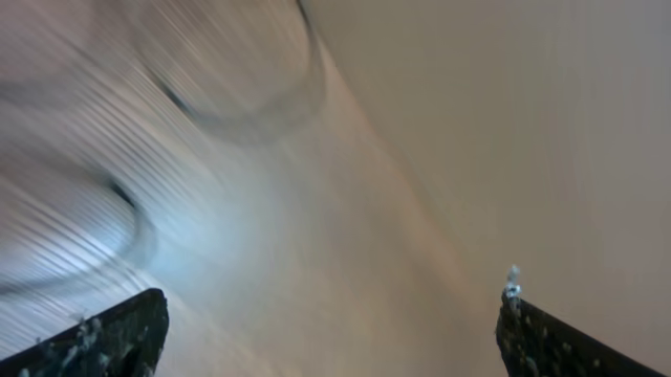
Q: Depth estimate for the point at (219, 297), please.
A: 38.5 cm
Q: Depth estimate for the point at (560, 234), please.
A: 57.6 cm
Q: Find the depth of the point at (351, 176).
A: 52.5 cm
